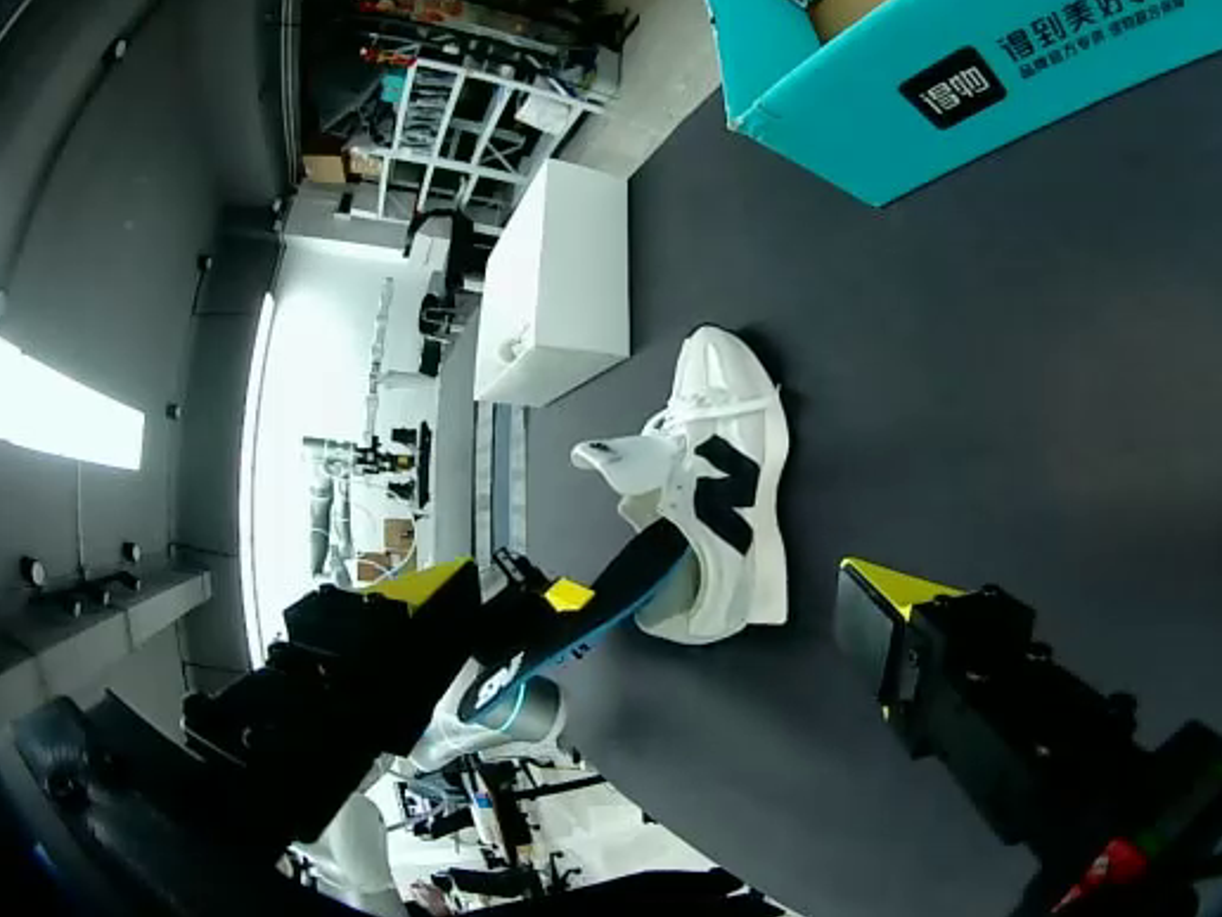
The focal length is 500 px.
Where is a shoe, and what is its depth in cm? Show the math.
Position in the image: (702, 467)
Edges: (627, 520), (786, 457)
Span in the image = sqrt((786 - 627)^2 + (520 - 457)^2) = 171 px
Physical span ≈ 14.8 cm
Depth = focal length * physical span / span in the image = 500 * 14.8 / 171 = 43.3 cm
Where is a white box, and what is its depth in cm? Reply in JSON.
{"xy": [555, 323], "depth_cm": 63.3}
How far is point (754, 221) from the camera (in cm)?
49.3
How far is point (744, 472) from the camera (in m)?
0.406
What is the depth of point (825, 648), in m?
0.355
